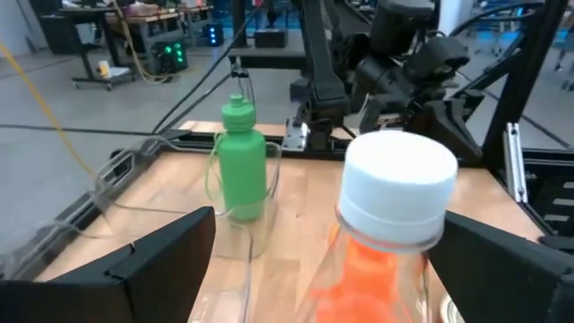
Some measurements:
**How far to go forward till I'm level with the green bottle (m)? Roughly is fine. Reply in plain English.**
Moving straight along its axis, the tool tip reaches the level of the green bottle after 0.29 meters.

**In the left-right direction, how far is the white cap at (399,171) from the fingers (m)? Roughly is fine. Reply in plain English.**
Measured left/right from the fingertips, the white cap at (399,171) sits 0.02 meters right.

**how far sideways is the green bottle from the tool tip
Use m. Roughly is fine. Reply in plain English.**
To be in line with the green bottle, the fingertips should slide 0.08 meters left.

